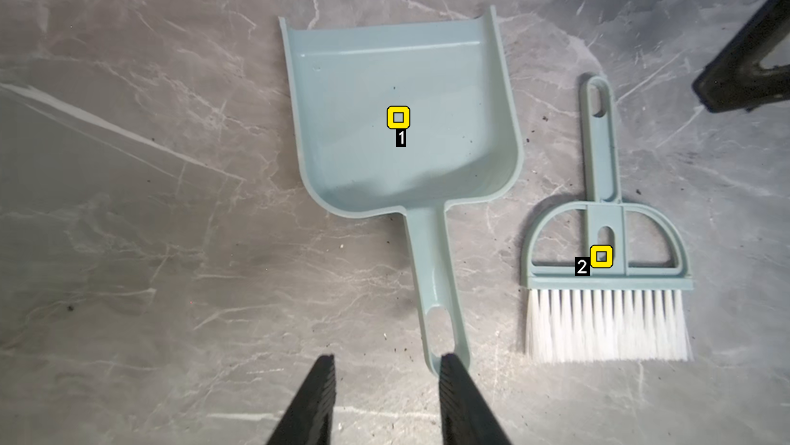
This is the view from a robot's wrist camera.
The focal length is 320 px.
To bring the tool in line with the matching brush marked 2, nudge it right.
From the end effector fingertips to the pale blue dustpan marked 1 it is 13.7 cm.
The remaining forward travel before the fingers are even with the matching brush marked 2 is 10.1 cm.
